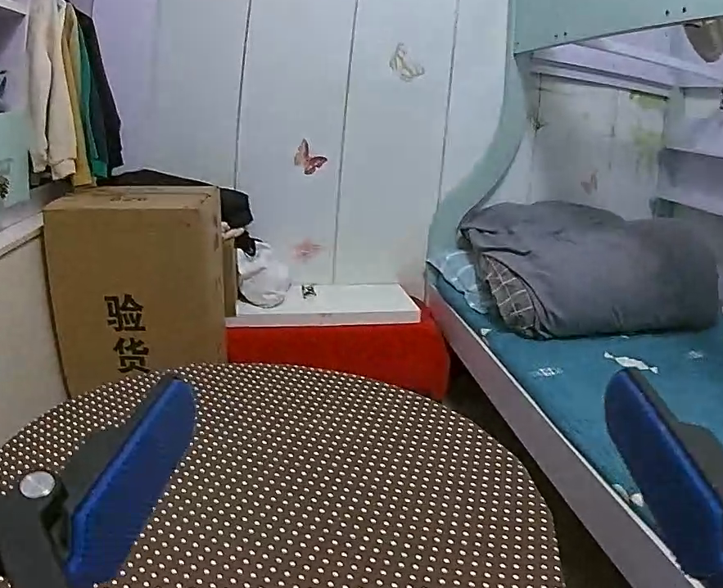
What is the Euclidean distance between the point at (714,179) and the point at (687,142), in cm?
26.5cm

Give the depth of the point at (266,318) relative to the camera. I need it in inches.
66.0in

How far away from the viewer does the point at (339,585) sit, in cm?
35.3cm

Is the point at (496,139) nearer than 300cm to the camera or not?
yep

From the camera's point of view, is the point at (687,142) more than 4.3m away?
nope

